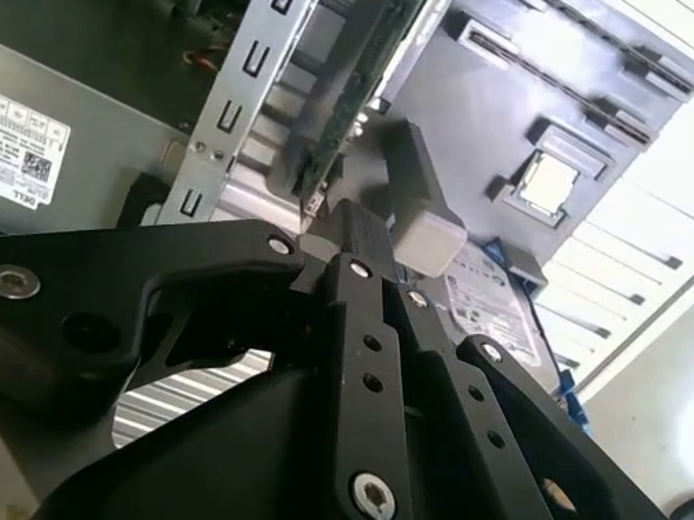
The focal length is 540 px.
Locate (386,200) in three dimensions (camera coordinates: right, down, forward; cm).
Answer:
(2.8, -4.2, 37.9)

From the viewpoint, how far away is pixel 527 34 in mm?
322

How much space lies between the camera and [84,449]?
0.067 metres

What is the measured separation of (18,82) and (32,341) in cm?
16.9

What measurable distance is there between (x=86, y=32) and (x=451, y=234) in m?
0.182

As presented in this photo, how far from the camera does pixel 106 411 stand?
7.1cm

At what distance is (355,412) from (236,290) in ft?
0.125

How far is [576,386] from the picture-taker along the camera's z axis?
497mm

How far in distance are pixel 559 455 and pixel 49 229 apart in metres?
0.213

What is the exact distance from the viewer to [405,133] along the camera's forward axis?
0.342 m

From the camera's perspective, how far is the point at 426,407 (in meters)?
0.094

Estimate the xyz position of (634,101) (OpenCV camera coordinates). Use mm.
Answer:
(183, -101, 343)

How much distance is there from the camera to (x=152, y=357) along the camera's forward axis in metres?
0.093

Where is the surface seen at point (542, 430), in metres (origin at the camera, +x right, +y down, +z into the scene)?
(0.036, 0.031, 0.100)

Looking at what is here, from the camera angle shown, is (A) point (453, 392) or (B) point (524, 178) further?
(B) point (524, 178)

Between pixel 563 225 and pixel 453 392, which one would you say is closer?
pixel 453 392

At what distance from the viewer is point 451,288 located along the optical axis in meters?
0.326

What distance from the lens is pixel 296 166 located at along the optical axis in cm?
35.2

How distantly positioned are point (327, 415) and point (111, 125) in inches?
6.66

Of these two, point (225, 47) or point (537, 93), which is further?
point (537, 93)

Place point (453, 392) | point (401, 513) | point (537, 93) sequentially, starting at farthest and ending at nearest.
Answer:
1. point (537, 93)
2. point (453, 392)
3. point (401, 513)

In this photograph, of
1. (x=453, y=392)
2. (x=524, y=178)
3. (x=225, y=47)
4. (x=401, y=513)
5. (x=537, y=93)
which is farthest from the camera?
(x=524, y=178)
